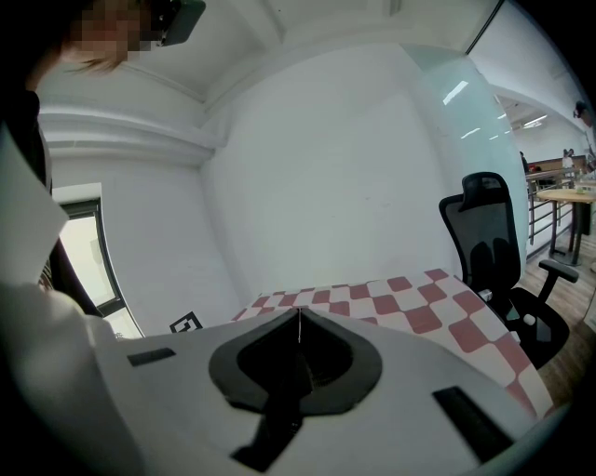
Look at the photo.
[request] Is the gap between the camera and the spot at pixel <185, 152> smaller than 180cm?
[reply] Yes.
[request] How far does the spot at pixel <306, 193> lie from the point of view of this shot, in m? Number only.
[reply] 1.059
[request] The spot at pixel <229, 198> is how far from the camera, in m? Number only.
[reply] 1.320
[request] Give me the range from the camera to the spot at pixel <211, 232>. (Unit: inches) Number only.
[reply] 58.2
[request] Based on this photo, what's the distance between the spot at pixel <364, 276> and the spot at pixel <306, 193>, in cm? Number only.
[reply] 80.7
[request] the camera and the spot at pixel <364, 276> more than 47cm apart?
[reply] Yes.
